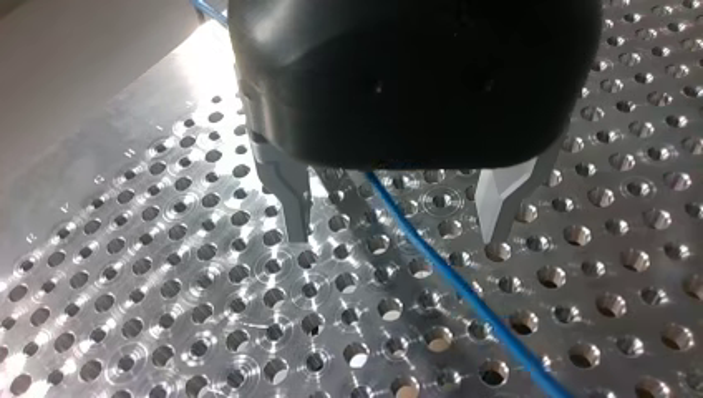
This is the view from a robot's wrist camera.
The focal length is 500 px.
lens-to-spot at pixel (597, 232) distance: 18.1 centimetres.
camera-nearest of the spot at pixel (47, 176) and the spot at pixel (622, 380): The spot at pixel (622, 380).
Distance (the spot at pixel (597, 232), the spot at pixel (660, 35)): 11.7 centimetres.
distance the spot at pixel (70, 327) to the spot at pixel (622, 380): 20.0 centimetres.
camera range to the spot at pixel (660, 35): 23.3 centimetres.
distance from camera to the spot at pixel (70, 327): 20.1 centimetres.
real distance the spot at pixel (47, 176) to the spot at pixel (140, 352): 12.7 centimetres.
